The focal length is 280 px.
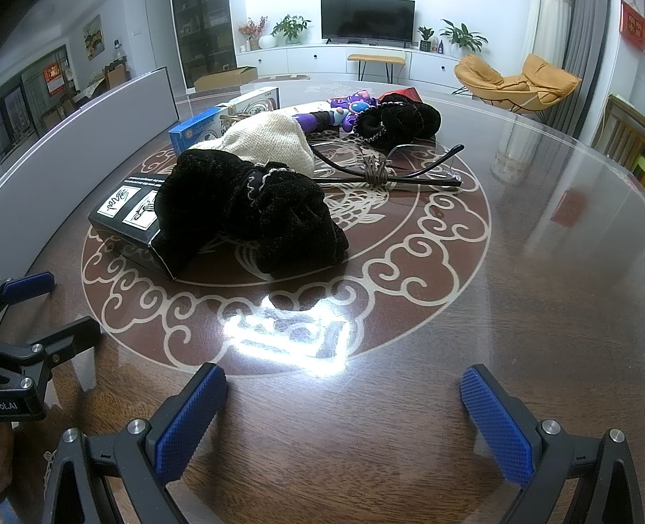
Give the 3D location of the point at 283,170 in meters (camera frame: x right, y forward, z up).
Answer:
(-0.018, 0.124, 0.043)

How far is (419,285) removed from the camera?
0.433 feet

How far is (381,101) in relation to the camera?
235mm

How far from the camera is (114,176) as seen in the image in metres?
0.259

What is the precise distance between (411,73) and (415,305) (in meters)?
2.703

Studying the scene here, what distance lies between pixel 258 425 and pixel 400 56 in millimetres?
2770

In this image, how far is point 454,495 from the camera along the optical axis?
68 mm

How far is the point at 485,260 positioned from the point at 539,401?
0.084 metres

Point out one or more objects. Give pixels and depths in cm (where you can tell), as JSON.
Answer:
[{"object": "black box", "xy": [127, 215], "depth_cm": 13.7}, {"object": "grey upright panel", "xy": [65, 134]}, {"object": "purple toy", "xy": [346, 109], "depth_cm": 24.1}, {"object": "black fuzzy cloth", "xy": [251, 206], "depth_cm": 11.7}, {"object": "glass-topped table", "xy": [564, 270]}, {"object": "blue box", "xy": [197, 132], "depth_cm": 21.2}]

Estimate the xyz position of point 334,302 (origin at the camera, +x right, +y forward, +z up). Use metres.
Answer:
(0.005, 0.128, -0.019)

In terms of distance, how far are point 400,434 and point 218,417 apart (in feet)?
0.240

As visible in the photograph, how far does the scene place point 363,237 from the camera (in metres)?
0.155

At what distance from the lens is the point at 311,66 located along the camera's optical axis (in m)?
2.278

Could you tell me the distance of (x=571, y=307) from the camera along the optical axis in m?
0.116

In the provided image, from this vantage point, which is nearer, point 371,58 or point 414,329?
point 414,329

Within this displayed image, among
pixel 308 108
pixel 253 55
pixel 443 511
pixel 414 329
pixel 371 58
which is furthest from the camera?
pixel 253 55

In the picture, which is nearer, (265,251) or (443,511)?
(443,511)

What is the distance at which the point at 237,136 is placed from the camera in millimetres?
142
